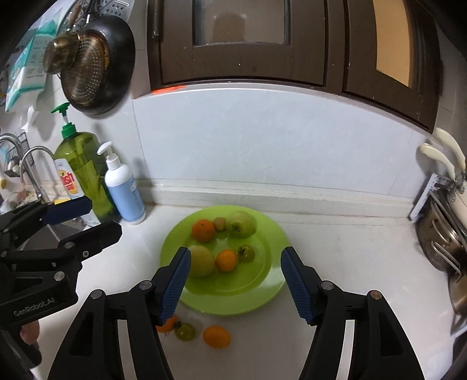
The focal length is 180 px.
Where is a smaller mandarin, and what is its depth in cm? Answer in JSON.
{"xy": [226, 260], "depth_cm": 26.5}
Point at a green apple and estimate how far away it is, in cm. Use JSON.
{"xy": [240, 223], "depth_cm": 31.0}
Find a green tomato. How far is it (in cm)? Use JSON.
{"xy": [246, 252], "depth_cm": 28.0}
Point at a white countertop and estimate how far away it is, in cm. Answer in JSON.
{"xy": [350, 263], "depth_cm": 28.2}
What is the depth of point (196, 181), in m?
0.384
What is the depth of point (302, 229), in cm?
35.4
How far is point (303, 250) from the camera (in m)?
0.315
